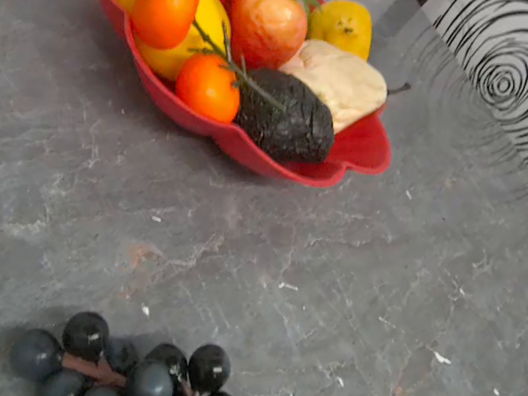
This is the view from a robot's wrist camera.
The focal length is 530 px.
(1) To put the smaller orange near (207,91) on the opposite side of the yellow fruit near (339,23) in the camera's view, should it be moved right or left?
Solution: right
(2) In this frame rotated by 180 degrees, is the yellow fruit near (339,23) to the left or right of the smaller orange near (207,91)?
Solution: left
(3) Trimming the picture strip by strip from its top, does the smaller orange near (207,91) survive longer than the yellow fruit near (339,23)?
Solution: yes
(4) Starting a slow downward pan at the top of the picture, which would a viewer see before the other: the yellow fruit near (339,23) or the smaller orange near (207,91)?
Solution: the yellow fruit
